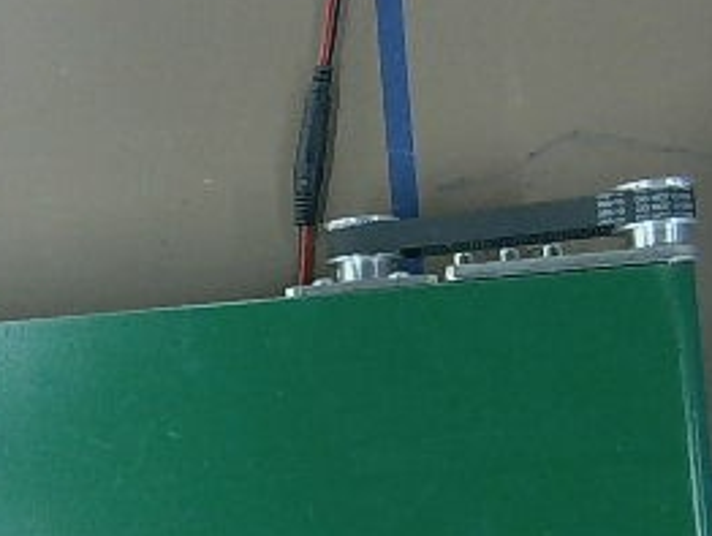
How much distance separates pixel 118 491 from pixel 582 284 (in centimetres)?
16.4

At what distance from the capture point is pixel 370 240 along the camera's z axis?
1.407ft

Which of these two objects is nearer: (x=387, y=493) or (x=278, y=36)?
(x=387, y=493)

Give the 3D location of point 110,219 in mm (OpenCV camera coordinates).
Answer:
(-93, -18, 482)

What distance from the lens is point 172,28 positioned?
19.28 inches

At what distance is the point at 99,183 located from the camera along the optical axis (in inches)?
19.04

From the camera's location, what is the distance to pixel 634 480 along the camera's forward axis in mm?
394

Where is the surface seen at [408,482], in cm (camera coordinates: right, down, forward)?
(1.7, 6.9, 39.8)

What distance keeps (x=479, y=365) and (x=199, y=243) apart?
13.2 centimetres

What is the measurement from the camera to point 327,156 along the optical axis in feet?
1.575

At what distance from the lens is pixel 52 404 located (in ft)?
1.338

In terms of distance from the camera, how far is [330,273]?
474 millimetres

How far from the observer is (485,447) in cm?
39.8

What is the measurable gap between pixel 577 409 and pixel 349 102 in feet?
0.508

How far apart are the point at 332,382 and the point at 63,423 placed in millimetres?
89

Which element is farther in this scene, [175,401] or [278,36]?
[278,36]

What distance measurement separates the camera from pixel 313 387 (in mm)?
404

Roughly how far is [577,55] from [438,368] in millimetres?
148

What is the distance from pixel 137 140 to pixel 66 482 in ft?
0.469

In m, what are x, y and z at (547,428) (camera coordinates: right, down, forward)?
(0.061, 0.051, 0.398)
